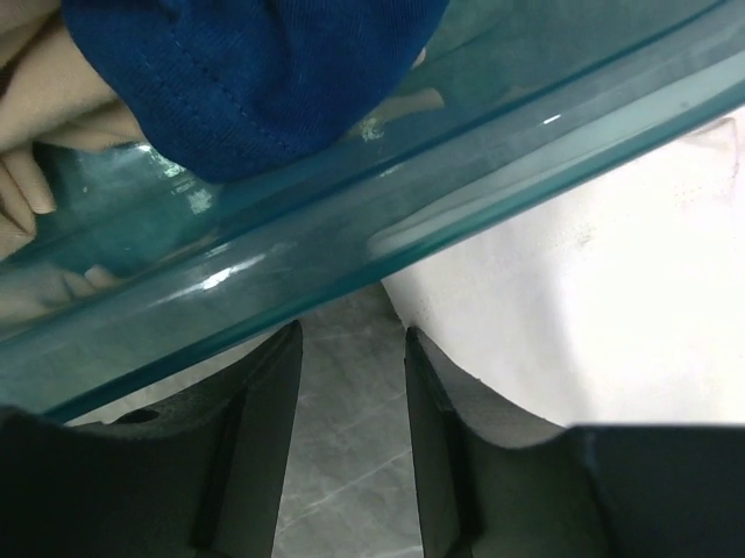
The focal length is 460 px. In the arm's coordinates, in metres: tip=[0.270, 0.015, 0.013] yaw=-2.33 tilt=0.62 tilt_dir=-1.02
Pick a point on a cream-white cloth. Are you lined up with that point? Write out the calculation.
Cream-white cloth: pixel (596, 307)
Spot straight below the gripper: (350, 329)
Gap right in the image ≈ 0.089 m
Gap up in the image ≈ 0.005 m
Image right, in the arm's axes = (cos(yaw), sin(yaw)) = (cos(-2.33), sin(-2.33)) = (-0.688, -0.725)
Image up, in the arm's axes = (-sin(yaw), cos(yaw)) = (0.725, -0.688)
Move = gap right × image right + gap up × image up = 0.089 × (-0.688, -0.725) + 0.005 × (0.725, -0.688) = (-0.058, -0.068) m
Goal = tip + move = (0.270, 0.015) + (-0.058, -0.068) = (0.212, -0.053) m
Distance to move = √((-0.058)² + (-0.068)²) = 0.089 m
Lined up (within 0.02 m)? 0.089 ≥ 0.02, so no
